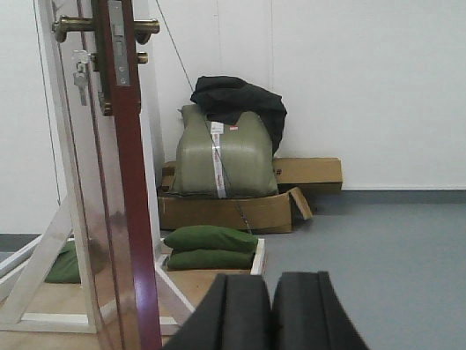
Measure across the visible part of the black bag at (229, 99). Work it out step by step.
Real size ~ 62.3 cm
Edges: (197, 82), (283, 128)
Size in pixels = sqrt((283 - 197)**2 + (128 - 82)**2) = 98 px
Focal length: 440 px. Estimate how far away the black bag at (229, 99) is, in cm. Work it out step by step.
Distance from the camera = focal length * real size / size in pixels = 440 * 62.3 / 98 = 279.7 cm
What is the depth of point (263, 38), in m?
2.87
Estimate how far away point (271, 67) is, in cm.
291.7
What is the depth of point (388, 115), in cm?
296.0
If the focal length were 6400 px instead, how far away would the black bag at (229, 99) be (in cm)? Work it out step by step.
Distance from the camera = focal length * real size / size in pixels = 6400 * 62.3 / 98 = 4068.6 cm
